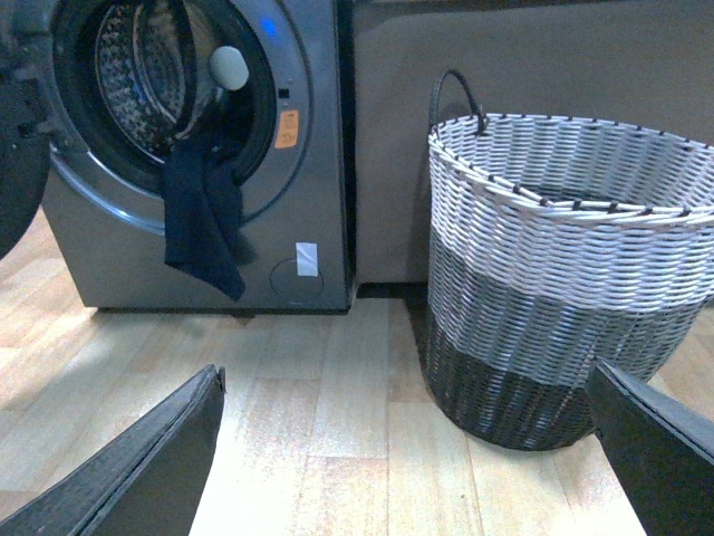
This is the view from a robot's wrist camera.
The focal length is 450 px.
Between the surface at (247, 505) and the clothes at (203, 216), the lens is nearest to the surface at (247, 505).
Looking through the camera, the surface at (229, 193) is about 82.9 centimeters away.
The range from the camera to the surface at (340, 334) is 96.4 centimeters.
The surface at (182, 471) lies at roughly 8.3 centimeters from the camera.
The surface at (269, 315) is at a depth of 101.5 centimeters.
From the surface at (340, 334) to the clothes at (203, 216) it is 37.7 centimeters.
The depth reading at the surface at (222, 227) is 85.1 centimeters.
